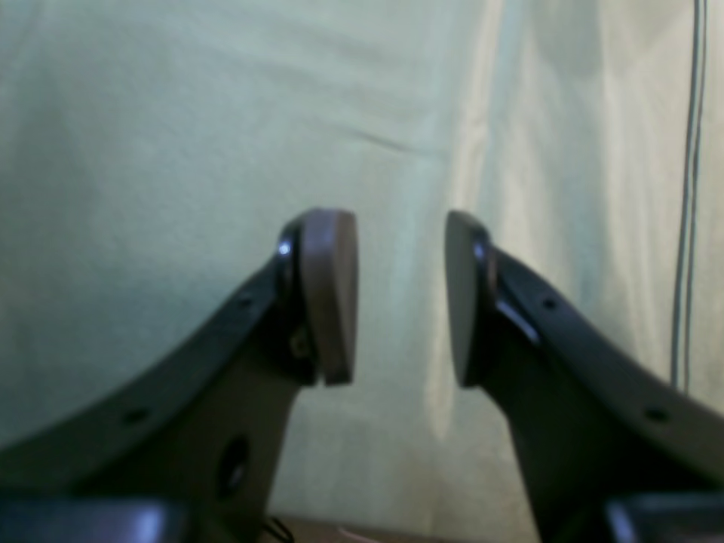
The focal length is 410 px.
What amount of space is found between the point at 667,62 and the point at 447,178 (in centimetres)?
17.8

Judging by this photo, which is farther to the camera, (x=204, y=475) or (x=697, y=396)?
(x=697, y=396)

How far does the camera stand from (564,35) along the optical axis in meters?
0.246

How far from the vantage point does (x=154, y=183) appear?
0.663 ft

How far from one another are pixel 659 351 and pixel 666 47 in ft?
0.665

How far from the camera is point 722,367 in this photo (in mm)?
197

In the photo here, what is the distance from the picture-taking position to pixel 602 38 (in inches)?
9.78

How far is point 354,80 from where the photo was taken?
0.733 ft

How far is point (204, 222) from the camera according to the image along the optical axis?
200 mm

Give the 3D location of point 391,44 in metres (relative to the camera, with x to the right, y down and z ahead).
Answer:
(0.017, -0.127, 0.231)

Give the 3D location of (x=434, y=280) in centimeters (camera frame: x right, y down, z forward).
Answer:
(3.6, 0.5, 20.0)

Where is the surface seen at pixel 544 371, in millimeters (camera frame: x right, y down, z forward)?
(31, 17, 68)

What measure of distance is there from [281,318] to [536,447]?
2.18 inches

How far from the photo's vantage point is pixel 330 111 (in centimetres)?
21.8

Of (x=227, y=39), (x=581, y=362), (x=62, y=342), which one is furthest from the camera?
(x=227, y=39)

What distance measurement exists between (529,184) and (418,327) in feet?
0.326

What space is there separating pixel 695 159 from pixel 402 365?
216mm

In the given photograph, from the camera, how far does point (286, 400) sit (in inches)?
3.63

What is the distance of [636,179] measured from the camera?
22.2 cm

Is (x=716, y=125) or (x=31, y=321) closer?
(x=31, y=321)

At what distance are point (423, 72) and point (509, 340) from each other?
0.195m

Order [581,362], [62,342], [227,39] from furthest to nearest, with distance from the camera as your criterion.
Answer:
1. [227,39]
2. [62,342]
3. [581,362]

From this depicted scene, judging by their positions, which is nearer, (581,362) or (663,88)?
(581,362)
